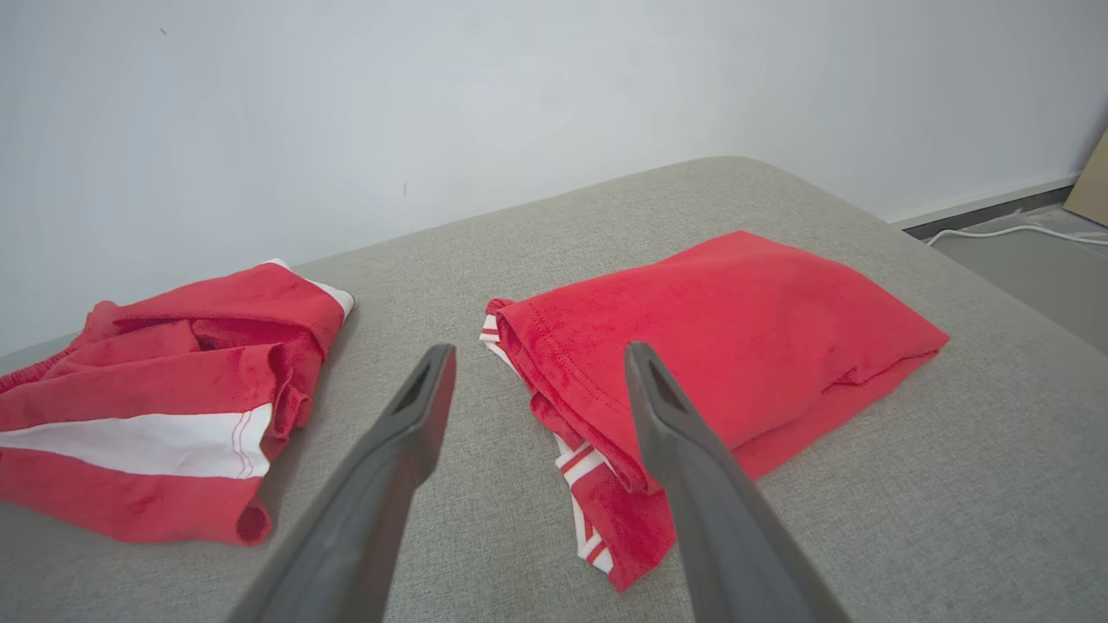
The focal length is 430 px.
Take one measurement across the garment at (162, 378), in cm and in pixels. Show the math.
Physical span ≈ 15.1 cm
Edges: (105, 533), (198, 282)
Span in the image = √((198 − 105)² + (533 − 282)²) = 268 px
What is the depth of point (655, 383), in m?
0.096
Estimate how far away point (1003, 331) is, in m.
0.239
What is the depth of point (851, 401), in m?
0.209
